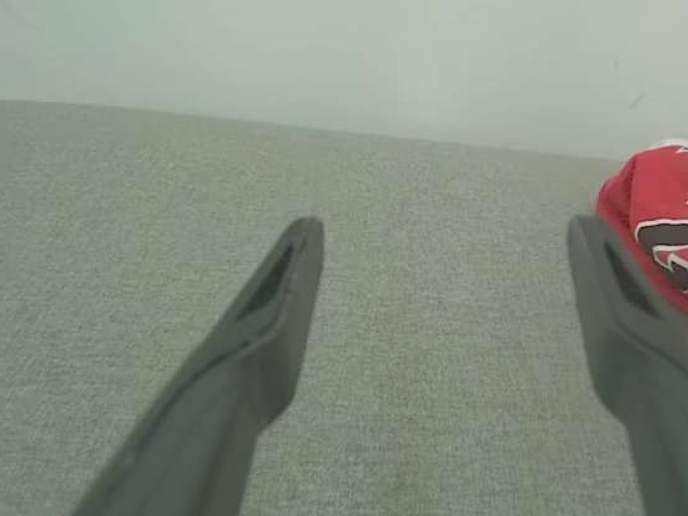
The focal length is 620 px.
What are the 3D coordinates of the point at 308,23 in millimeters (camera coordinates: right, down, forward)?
(-32, -214, 548)

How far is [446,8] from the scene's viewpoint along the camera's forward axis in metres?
0.531

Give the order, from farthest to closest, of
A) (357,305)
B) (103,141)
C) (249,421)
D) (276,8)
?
(276,8)
(103,141)
(357,305)
(249,421)

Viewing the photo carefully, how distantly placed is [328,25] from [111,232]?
0.324m

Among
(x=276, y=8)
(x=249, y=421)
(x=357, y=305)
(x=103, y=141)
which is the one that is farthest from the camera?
(x=276, y=8)

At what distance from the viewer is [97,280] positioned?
285 millimetres

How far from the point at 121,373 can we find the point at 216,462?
0.602 ft

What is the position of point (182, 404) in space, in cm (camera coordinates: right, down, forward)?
(-1.9, 1.7, 7.6)

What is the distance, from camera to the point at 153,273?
28.9 cm

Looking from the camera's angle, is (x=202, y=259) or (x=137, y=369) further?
(x=202, y=259)

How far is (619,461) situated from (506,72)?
1.419 feet

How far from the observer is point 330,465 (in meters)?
0.214

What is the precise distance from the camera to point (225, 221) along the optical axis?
1.062 feet

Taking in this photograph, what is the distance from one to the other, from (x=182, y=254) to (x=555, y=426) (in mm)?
184

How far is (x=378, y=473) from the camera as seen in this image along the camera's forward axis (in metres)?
0.211

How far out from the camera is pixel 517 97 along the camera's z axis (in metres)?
0.572

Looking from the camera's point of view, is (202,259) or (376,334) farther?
(202,259)

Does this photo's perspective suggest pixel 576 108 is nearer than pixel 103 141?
No

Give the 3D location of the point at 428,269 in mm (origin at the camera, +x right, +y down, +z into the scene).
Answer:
(42, 5, 295)

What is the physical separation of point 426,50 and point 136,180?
314mm

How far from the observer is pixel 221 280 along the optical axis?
0.285 m

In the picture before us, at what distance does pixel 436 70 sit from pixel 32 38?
367 millimetres

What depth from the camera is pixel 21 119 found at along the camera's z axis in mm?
427
